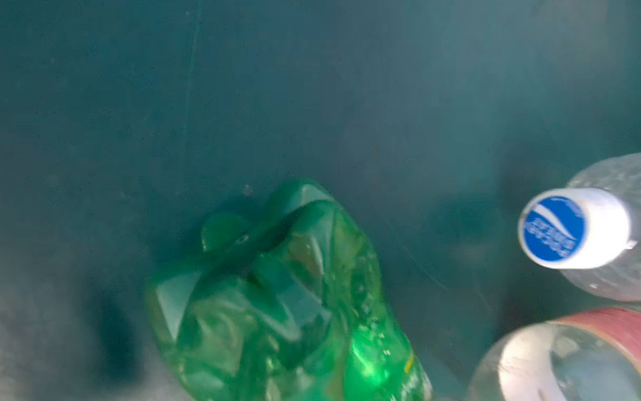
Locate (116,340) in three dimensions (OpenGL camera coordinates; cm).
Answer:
(-6.2, -4.0, -10.4)

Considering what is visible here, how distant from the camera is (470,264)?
167mm

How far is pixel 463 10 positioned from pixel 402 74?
0.131ft

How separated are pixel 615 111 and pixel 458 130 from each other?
0.119 meters

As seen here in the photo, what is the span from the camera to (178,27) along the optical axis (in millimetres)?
108

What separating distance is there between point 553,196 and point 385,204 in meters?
0.062

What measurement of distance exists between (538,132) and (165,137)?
0.171m

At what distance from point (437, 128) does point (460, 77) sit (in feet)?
0.075

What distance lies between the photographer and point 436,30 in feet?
0.490

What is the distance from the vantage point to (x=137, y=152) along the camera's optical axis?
0.343 feet

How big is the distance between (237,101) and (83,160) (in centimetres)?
4.7

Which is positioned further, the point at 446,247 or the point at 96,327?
the point at 446,247

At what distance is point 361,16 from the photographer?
0.134 metres

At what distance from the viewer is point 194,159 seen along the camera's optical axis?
0.111 metres

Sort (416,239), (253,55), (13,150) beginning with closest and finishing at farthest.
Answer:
1. (13,150)
2. (253,55)
3. (416,239)

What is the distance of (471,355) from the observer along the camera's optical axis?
6.78 inches

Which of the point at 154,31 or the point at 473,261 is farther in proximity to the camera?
the point at 473,261

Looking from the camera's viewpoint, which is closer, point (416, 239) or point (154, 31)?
point (154, 31)

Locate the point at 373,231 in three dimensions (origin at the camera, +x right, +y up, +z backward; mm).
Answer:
(21, -12, -142)

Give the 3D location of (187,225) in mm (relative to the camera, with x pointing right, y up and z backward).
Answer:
(-42, -8, -111)

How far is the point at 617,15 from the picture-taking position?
200 mm

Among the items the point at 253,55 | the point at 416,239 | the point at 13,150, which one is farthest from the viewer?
the point at 416,239

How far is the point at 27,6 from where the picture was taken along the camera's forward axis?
0.093 meters
